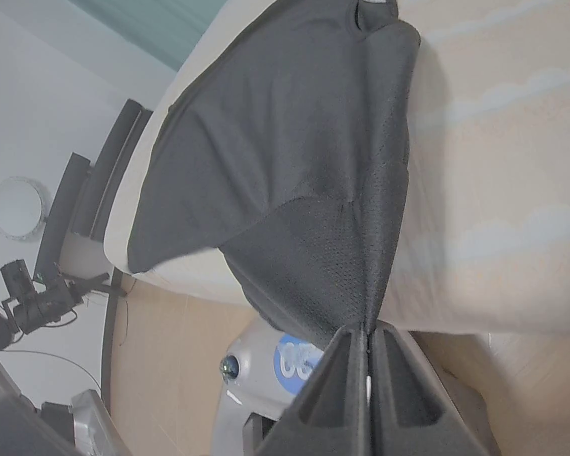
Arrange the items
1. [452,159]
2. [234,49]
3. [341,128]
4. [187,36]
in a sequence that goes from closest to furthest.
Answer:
[452,159]
[341,128]
[234,49]
[187,36]

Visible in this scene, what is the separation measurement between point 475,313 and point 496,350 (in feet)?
1.35

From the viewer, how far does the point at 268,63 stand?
29.6cm

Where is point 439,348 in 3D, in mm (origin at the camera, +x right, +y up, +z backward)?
(286, -249, -433)

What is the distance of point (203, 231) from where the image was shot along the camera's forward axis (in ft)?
0.93

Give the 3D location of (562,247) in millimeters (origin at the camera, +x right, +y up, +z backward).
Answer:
(110, -13, -67)

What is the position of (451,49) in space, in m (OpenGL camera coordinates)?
(0.106, 0.120, -0.125)

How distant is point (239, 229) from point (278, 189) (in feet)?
0.18

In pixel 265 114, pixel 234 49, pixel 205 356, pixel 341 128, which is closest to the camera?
pixel 341 128

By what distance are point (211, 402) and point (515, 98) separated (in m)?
1.19

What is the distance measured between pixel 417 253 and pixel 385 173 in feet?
0.14

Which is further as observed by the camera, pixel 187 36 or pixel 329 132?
pixel 187 36

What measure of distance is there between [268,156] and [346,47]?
0.12m

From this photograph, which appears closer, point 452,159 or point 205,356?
point 452,159

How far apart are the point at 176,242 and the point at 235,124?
160 millimetres

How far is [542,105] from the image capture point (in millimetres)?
77

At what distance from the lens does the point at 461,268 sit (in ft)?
0.33

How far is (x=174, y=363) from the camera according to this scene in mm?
1202

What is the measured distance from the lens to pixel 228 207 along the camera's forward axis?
0.835 ft

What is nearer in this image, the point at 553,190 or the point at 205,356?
the point at 553,190

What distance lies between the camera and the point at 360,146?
15.5 centimetres

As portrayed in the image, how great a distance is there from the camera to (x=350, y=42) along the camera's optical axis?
198 mm

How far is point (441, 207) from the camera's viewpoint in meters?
0.11
